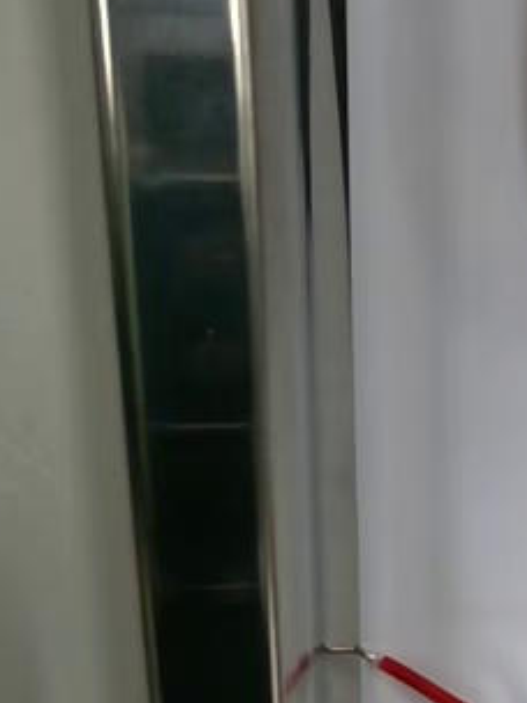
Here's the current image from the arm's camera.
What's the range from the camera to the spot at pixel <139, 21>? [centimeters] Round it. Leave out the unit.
7
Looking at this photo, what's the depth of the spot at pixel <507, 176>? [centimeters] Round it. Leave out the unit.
10
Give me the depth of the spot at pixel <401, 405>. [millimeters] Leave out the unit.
104
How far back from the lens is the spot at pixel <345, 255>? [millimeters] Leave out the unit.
101
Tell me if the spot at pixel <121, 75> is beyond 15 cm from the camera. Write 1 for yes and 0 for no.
0
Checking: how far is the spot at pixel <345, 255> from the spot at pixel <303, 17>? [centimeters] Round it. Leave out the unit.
2
